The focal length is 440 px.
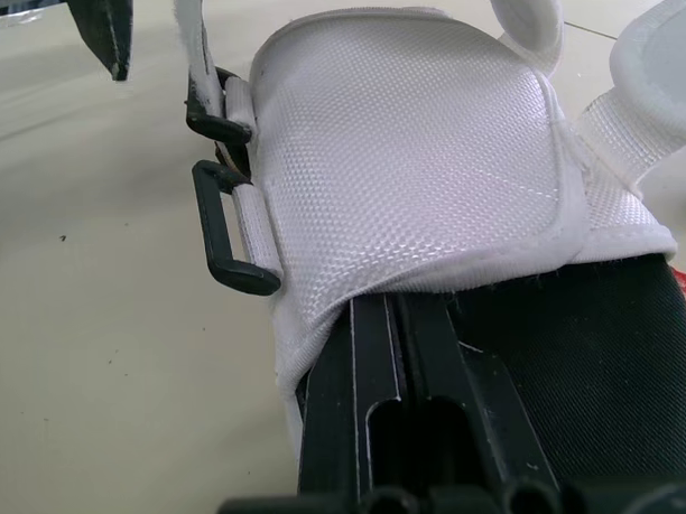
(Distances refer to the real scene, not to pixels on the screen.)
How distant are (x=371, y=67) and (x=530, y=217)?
5.7cm

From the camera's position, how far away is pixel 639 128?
10.7cm

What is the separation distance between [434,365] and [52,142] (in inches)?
9.48

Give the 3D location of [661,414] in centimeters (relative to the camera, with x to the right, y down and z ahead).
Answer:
(6.1, 3.0, 8.2)

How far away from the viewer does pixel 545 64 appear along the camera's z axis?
0.125 m

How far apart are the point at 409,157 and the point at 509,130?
2.7 centimetres

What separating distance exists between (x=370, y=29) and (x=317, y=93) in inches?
1.17

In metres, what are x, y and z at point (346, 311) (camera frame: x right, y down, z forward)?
(0.001, 0.009, 0.072)

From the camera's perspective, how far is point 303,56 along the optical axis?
11.7 centimetres

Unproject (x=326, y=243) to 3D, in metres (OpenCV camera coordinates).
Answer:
(-0.003, -0.002, 0.082)

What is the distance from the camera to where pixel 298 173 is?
9.6cm

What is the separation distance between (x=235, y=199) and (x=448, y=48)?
70 millimetres

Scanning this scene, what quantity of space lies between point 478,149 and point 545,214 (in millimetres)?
21

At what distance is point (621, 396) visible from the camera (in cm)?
8.4

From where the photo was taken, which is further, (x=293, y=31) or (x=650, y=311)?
(x=293, y=31)

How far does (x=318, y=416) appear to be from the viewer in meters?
0.061

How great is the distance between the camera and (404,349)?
65 mm

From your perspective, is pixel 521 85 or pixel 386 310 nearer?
pixel 386 310

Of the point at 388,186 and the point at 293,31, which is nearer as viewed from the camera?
the point at 388,186

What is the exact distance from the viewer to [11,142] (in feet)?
0.743

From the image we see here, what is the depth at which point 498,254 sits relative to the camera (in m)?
0.076
